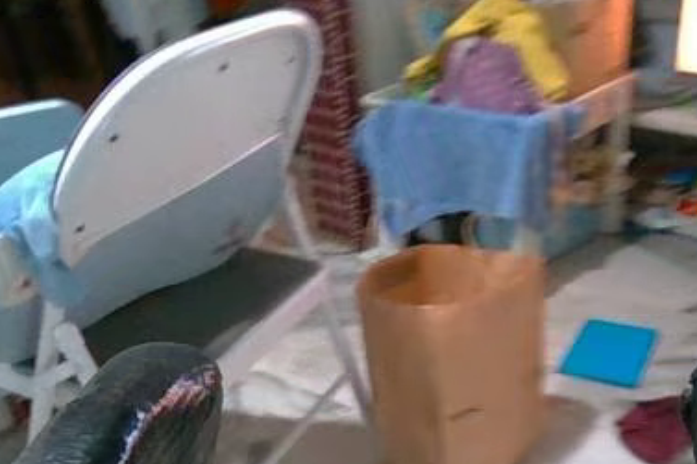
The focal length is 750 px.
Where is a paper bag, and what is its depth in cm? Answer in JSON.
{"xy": [452, 315], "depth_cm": 100.2}
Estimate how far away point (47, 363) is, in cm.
79.3
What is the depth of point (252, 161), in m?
0.934
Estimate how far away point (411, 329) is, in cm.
101.4
